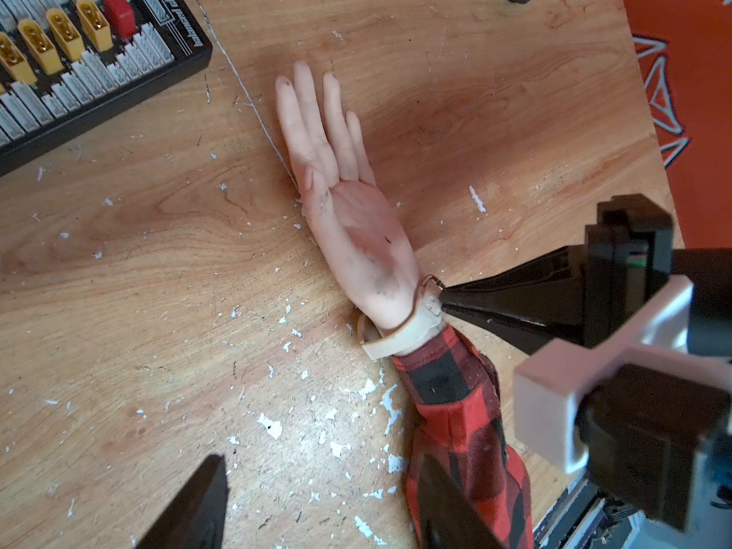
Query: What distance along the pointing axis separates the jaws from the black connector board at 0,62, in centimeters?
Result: 12.5 cm
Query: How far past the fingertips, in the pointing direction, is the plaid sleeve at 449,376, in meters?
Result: 0.123 m
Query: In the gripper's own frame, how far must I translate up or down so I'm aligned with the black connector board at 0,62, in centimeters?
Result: 9.7 cm up
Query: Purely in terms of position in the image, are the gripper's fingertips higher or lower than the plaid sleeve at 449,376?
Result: lower
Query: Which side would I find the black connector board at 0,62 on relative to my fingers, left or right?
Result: left
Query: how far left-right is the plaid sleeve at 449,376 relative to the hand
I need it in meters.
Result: 0.090 m right
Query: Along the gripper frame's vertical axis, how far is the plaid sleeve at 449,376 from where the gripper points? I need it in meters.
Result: 0.080 m down
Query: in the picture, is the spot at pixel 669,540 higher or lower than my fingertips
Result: lower
